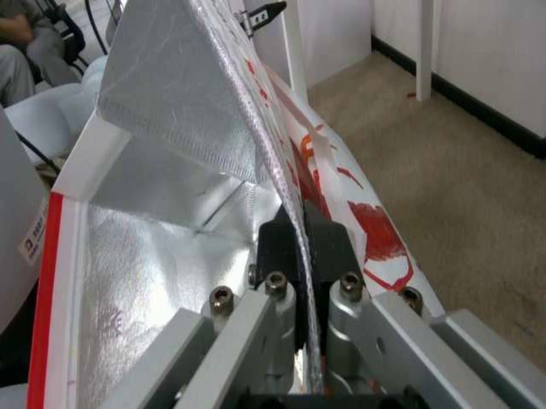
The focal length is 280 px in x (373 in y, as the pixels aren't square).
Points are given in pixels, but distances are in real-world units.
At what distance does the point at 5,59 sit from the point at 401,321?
1.917m

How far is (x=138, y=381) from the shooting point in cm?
6.3

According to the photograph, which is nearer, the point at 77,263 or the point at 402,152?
the point at 77,263

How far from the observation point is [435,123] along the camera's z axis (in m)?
1.045

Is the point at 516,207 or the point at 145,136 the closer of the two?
the point at 145,136

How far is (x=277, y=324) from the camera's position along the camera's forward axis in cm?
9.0

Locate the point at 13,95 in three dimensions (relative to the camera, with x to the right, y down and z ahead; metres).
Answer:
(-1.281, -0.407, 1.341)

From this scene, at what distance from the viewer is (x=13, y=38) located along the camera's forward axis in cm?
156.9

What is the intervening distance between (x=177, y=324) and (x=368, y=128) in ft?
3.893

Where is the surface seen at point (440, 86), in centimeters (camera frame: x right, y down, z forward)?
(67.6, -36.5, 111.2)

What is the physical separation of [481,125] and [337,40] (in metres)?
0.728

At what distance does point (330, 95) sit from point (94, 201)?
128.4cm

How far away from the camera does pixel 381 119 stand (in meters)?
1.157

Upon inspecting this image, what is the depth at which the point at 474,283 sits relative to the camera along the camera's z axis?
0.692 m

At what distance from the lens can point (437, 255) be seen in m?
0.762

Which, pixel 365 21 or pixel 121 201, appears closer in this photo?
pixel 121 201

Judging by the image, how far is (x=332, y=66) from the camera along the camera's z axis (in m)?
1.460
